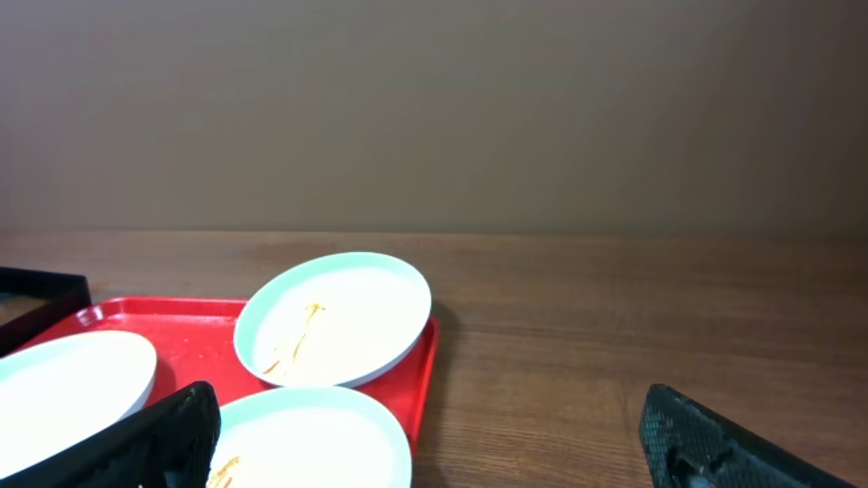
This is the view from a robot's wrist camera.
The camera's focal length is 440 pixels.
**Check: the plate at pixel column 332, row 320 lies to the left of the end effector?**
Yes.

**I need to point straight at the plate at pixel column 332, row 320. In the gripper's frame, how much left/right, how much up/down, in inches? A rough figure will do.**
4 to the left, 7 down

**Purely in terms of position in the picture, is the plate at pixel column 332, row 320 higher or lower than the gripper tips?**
Higher.

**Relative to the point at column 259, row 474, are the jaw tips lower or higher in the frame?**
Higher.

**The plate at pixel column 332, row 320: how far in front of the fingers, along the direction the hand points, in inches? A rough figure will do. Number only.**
11

